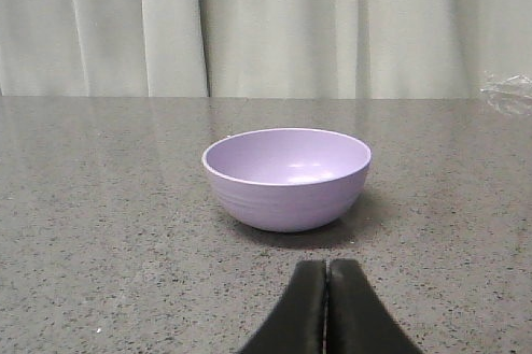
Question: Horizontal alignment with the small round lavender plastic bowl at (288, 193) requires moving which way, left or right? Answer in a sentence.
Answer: To grasp the small round lavender plastic bowl at (288, 193), the jaws have to slide left.

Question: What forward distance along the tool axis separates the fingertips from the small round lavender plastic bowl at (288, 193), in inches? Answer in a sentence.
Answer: Counting only the direction the gripper points, the small round lavender plastic bowl at (288, 193) is ahead of the jaw tips by 9.2in.

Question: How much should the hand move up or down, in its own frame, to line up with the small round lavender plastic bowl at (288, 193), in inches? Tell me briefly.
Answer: The gripper should go 3.1in down.

